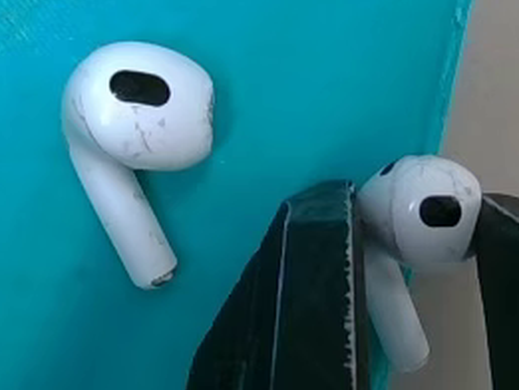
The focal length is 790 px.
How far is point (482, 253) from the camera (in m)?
0.094
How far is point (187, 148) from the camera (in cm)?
9.9
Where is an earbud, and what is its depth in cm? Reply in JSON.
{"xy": [136, 98], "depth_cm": 9.6}
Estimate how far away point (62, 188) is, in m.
0.107
